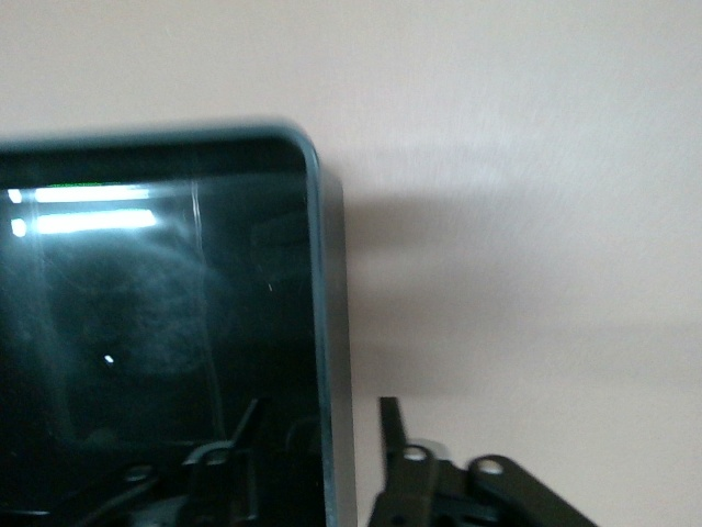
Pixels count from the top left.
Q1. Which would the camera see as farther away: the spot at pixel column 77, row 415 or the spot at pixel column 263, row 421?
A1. spot at pixel column 77, row 415

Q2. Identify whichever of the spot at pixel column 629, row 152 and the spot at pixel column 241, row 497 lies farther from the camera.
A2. spot at pixel column 629, row 152

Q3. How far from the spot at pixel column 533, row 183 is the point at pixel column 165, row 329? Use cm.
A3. 21.1

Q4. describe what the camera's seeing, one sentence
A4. A dark, glossy, screen-like panel with a rounded grey frame sits against a plain pale surface, with black gripper parts at the bottom and bright lights reflected in the panel.

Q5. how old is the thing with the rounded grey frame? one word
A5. Unknown

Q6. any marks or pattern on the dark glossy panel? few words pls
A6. Faint smudges and streaks

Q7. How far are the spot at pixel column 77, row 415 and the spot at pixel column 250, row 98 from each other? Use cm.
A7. 20.8

